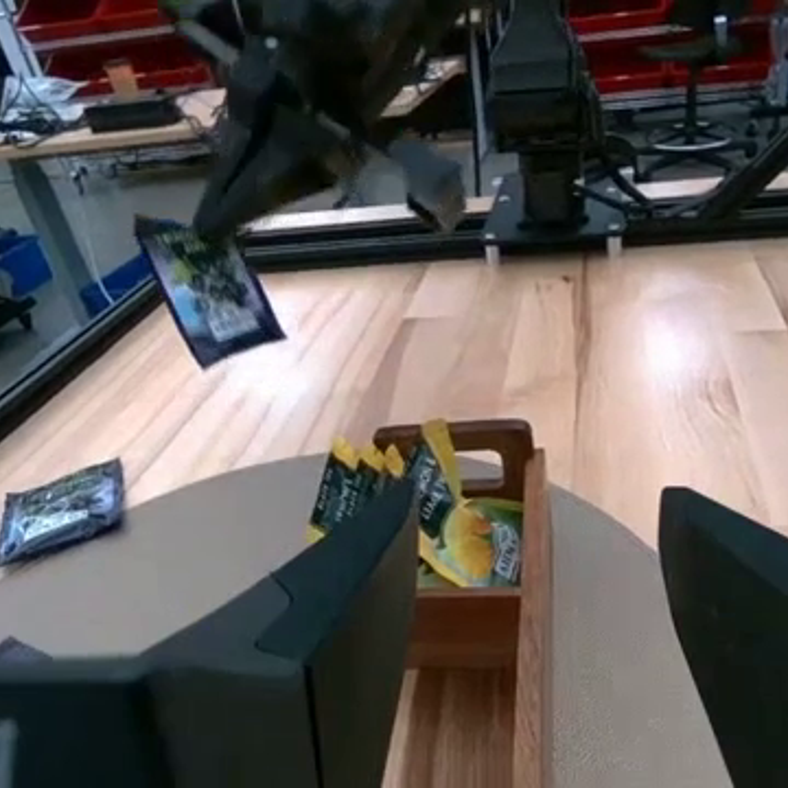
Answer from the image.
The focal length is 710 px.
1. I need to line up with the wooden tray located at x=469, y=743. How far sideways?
For the wooden tray: 0.014 m to the left.
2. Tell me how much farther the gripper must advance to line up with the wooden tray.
Around 0.094 m forward.
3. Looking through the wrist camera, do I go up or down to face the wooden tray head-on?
It has to go down to point at the wooden tray.
